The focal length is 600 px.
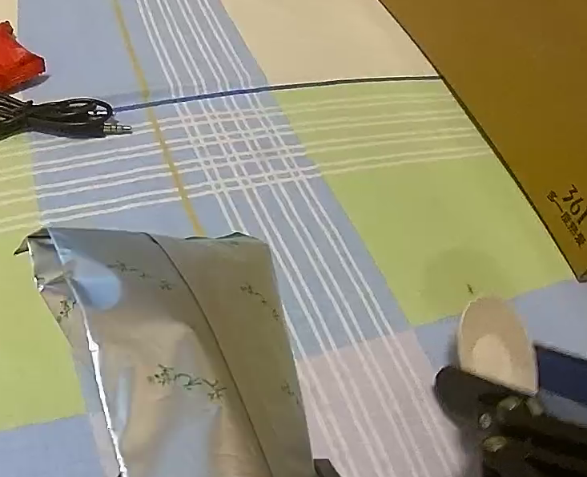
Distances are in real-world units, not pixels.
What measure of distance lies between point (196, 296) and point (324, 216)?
17.8cm

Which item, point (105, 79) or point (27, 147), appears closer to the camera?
point (27, 147)

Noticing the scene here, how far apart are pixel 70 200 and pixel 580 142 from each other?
0.267m

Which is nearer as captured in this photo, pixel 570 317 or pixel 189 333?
pixel 189 333

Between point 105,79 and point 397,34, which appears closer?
point 105,79

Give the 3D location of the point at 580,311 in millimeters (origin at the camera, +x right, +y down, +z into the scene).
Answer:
(160, 35, 302)

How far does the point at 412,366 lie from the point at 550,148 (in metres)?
0.161

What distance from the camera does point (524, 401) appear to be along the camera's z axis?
0.196m

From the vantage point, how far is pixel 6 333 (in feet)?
0.731

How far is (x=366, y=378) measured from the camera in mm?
246

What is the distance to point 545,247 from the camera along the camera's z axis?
32.7 cm

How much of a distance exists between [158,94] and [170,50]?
49 mm

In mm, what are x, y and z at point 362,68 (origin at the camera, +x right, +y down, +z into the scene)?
(48, -116, 396)

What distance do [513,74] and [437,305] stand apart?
160 millimetres

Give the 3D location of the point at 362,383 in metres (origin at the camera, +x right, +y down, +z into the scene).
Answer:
(0.029, 0.060, 0.244)

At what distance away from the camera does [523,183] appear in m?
0.350

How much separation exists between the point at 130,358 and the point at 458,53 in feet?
1.138

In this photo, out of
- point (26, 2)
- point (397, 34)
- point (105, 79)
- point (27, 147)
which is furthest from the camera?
point (397, 34)

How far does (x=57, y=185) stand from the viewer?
279mm

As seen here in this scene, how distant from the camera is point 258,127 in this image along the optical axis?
1.095 ft

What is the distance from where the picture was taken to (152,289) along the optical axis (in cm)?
12.3

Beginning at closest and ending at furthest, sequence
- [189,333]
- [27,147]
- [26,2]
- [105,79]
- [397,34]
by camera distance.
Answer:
[189,333] < [27,147] < [105,79] < [26,2] < [397,34]

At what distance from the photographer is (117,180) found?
288mm
